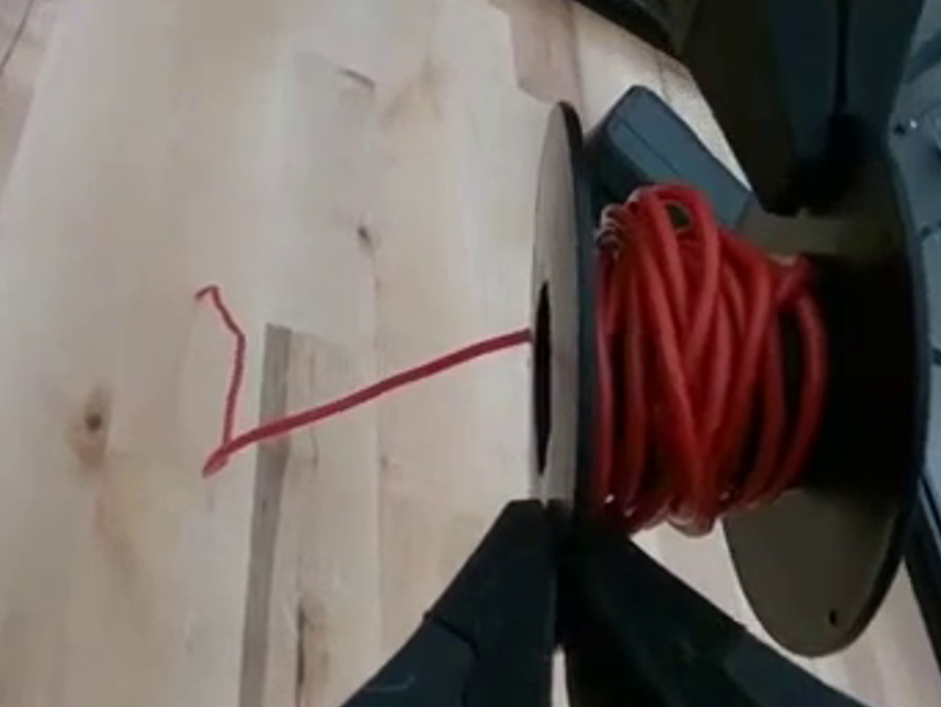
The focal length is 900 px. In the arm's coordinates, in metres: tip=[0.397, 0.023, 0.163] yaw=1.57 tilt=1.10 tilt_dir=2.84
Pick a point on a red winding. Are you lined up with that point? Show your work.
Red winding: at (707, 365)
Going straight down, the gripper lands at: (560, 545)
Gap right in the image ≈ 0.004 m
Gap up in the image ≈ 0.012 m
Image right, in the arm's axes = (cos(yaw), sin(yaw)) = (cos(1.57), sin(1.57)) = (0.001, 1.000)
Image up, in the arm's axes = (-sin(yaw), cos(yaw)) = (-1.000, 0.001)
Move = gap right · image right + gap up · image up = 0.004 · (0.001, 1.000) + 0.012 · (-1.000, 0.001) = (-0.012, 0.004) m
Target = tip + move = (0.397, 0.023) + (-0.012, 0.004) = (0.385, 0.027) m
Length of the move = √((-0.012)² + 0.004²) = 0.013 m
Lined up (within 0.02 m)? 0.013 < 0.02, so yes
